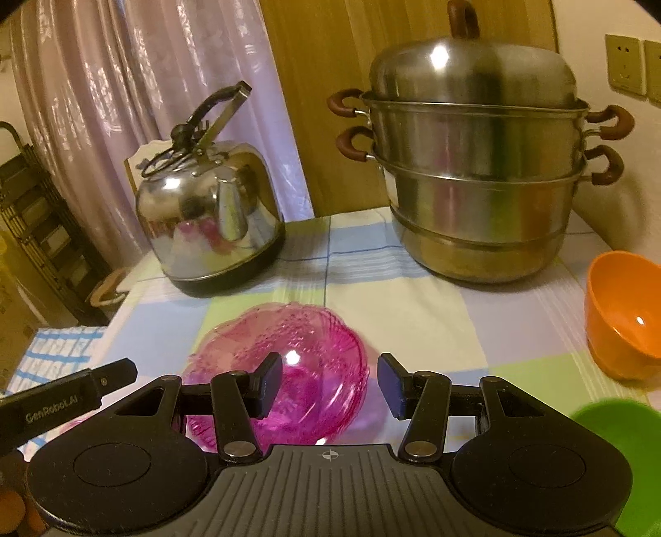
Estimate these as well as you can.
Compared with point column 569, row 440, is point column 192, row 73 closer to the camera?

Nope

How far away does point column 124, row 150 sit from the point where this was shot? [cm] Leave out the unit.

124.7

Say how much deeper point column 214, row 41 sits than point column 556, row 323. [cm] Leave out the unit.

69.7

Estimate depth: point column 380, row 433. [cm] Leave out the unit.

24.5

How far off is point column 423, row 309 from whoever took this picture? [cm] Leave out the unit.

34.6

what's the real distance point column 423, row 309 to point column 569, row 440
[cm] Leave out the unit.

30.2

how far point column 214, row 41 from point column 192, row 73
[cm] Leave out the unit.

18.2

